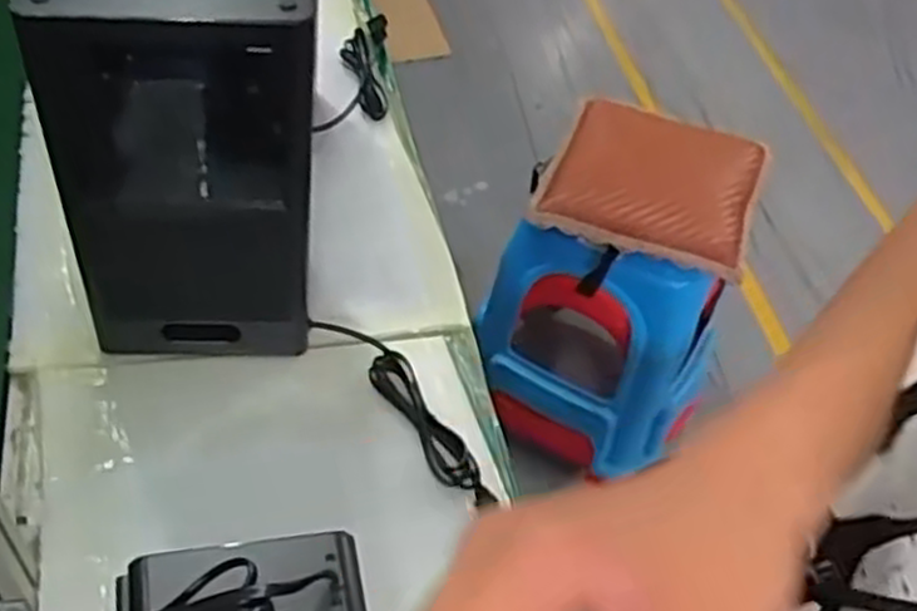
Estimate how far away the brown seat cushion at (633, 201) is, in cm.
132.2
